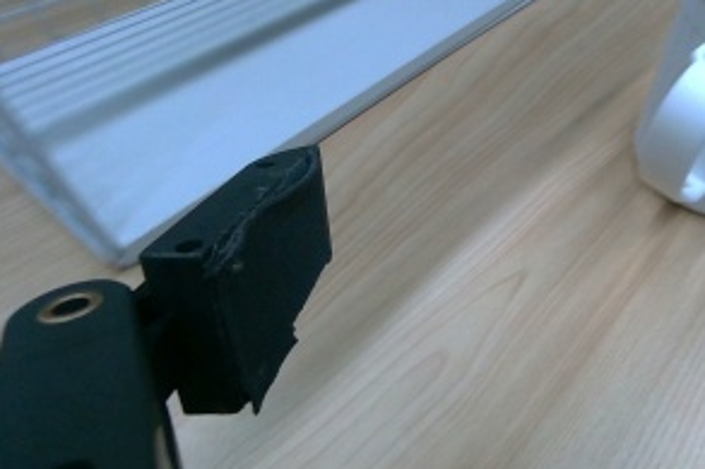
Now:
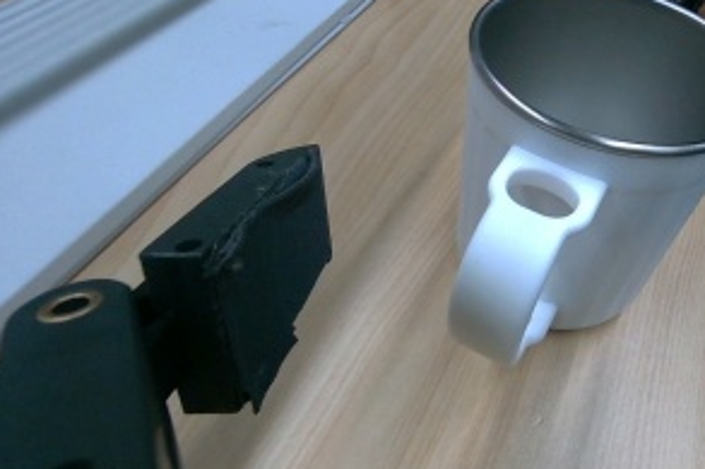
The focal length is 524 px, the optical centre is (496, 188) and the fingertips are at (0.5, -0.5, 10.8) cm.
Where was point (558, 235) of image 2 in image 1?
out of view
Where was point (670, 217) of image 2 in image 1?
out of view
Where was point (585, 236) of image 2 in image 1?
out of view
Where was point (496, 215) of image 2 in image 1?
[694, 71]
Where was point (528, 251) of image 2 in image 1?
out of view
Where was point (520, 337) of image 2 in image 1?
[682, 181]
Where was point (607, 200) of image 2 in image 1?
out of view
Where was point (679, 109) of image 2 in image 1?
out of view
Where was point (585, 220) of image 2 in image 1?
out of view
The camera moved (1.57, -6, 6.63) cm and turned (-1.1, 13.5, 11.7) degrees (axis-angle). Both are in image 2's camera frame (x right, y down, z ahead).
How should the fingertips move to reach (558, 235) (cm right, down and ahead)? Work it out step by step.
Match in image 1: out of view, so can't triangulate
Depth ≈ 12.2 cm
Right of the camera = (x - centre x) × depth / focal length = (558 - 496) × 12.2 / 524 = 1.4 cm
Down from the camera = (y - centre y) × depth / focal length = (235 - 188) × 12.2 / 524 = 1.1 cm
From the fingertips = (right, down, depth) - fingertips = (1.4, 1.1, 12.2) - (0.5, -0.5, 10.8) = (0.9, 1.6, 1.4) cm
Between the fingers? no
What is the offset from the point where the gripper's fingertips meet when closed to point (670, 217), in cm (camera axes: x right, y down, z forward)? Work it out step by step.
Match in image 1: out of view, so can't triangulate
Depth ≈ 15.2 cm
Right of the camera = (x - centre x) × depth / focal length = (670 - 496) × 15.2 / 524 = 5.0 cm
Down from the camera = (y - centre y) × depth / focal length = (217 - 188) × 15.2 / 524 = 0.8 cm
From the fingertips = (right, down, depth) - fingertips = (5.0, 0.8, 15.2) - (0.5, -0.5, 10.8) = (4.5, 1.3, 4.4) cm
Between the fingers? no
